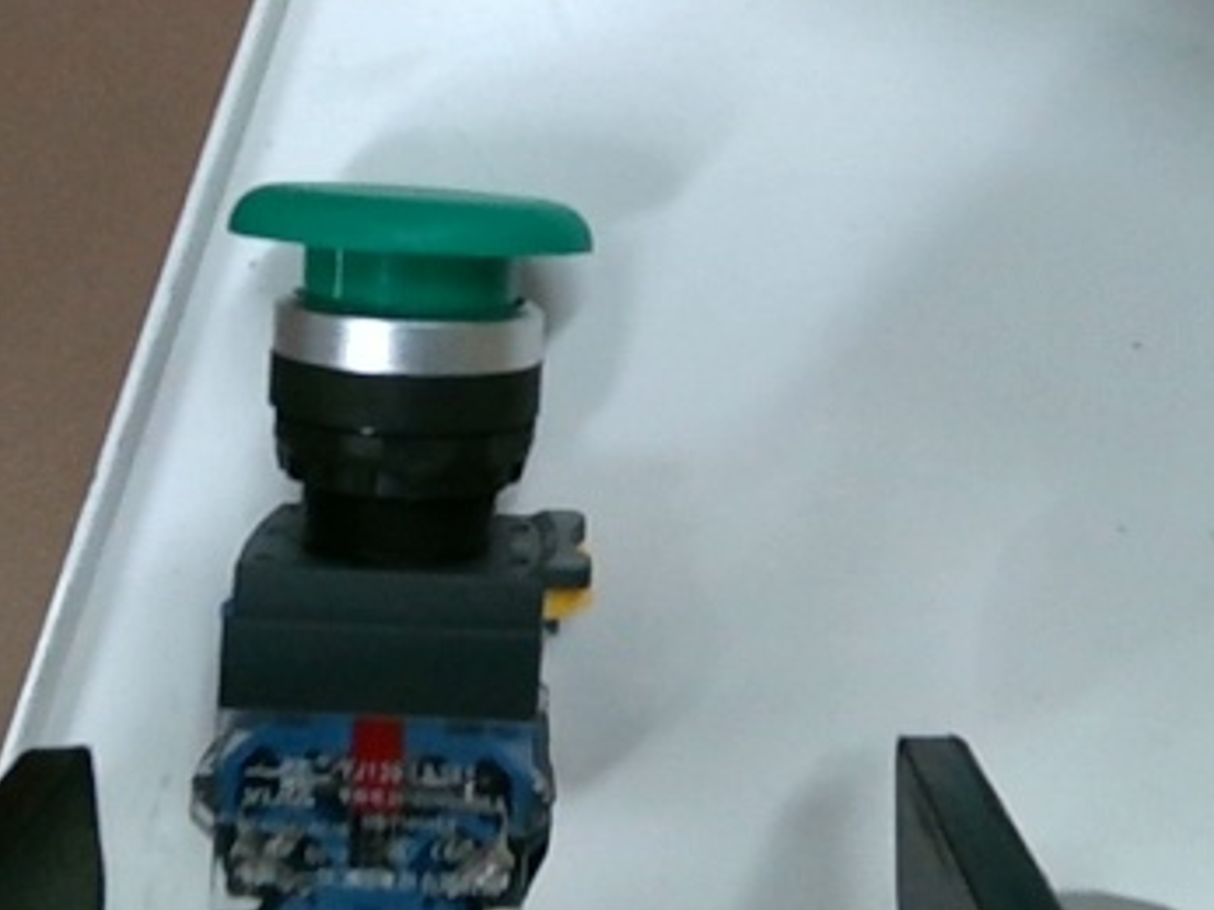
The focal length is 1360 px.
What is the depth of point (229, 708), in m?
0.14
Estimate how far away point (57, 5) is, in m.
0.25
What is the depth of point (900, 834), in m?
0.15
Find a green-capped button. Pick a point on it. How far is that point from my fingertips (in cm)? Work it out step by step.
Where the fingertips would meet: at (496, 764), depth ≈ 16.4 cm
Green-capped button: at (393, 250), depth ≈ 12.8 cm
Ahead = object depth - fingertip depth = 12.8 - 16.4 = -3.6 cm
Right of the fingertips ≈ -0.7 cm
Down from the fingertips ≈ -6.2 cm
Distance = √(ahead² + right² + down²) = √((-3.6)² + (-0.7)² + (-6.2)²) = 7.2 cm
